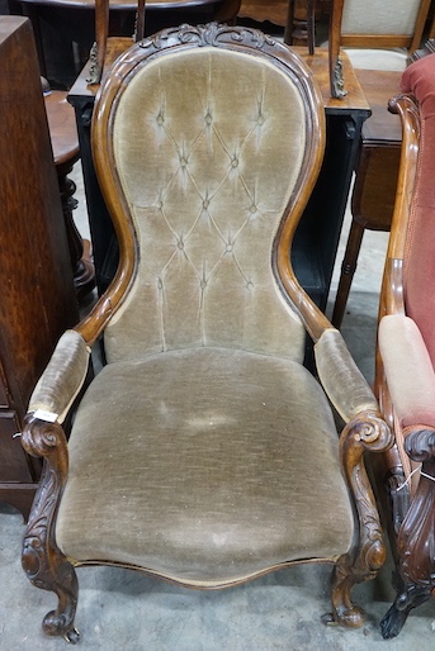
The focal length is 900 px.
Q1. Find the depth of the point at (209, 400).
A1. Around 1.79 meters.

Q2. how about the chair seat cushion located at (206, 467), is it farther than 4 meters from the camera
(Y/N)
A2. N.

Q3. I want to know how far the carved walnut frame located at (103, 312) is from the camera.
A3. Around 1.87 meters.

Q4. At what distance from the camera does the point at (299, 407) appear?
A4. Around 1.78 meters.

